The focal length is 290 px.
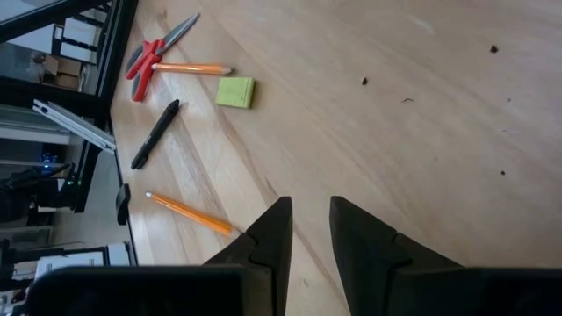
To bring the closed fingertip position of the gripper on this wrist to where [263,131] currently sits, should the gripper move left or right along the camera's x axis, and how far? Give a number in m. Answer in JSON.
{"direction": "left", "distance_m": 0.022}

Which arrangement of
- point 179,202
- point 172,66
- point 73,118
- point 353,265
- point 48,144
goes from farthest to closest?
point 48,144, point 73,118, point 172,66, point 179,202, point 353,265

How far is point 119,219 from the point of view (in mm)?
394

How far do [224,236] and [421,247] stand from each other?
15.6 cm

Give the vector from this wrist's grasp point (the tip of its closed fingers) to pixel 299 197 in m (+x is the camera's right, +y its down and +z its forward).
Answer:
(-0.002, 0.001, 0.041)

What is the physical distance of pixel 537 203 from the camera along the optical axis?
0.265 ft

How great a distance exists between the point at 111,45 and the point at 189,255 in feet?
1.392

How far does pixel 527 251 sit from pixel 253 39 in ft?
0.595

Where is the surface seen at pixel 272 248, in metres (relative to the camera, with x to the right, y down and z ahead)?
(-0.002, 0.020, 0.065)

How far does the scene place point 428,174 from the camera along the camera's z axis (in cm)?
10.3

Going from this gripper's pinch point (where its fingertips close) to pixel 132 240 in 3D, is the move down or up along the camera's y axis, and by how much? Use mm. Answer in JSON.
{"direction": "down", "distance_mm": 86}

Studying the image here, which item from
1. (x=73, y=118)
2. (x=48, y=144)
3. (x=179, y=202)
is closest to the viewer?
(x=179, y=202)

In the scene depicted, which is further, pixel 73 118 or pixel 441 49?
pixel 73 118

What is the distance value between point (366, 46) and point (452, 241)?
0.087 metres

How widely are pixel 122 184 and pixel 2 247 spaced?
3.219 m

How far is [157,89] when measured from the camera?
1.097 ft

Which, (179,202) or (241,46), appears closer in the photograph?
(241,46)

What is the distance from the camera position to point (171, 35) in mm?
307

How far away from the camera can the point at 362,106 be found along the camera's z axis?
0.126 meters

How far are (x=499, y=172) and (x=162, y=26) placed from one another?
0.368m

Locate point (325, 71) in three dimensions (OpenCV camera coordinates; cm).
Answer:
(2.2, -4.5, 14.4)

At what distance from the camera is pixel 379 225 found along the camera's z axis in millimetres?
78

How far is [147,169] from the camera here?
33.9cm

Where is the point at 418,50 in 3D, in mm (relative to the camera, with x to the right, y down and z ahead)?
(53, -43, 110)

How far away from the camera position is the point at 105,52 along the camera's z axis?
0.511 meters

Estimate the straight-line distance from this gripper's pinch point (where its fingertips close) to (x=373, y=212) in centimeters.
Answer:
2.9

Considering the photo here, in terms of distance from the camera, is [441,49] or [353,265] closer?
[353,265]
